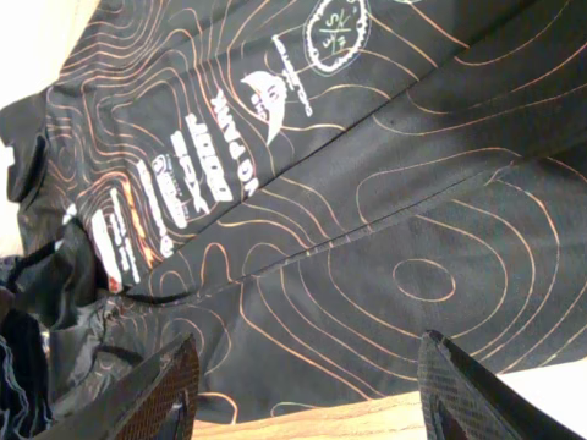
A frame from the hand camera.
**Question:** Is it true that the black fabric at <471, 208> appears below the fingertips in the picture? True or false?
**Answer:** false

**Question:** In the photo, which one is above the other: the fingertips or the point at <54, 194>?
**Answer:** the point at <54, 194>

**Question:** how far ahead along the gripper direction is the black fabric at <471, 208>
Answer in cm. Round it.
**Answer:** ~8 centimetres

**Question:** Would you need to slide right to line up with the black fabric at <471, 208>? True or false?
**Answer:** true

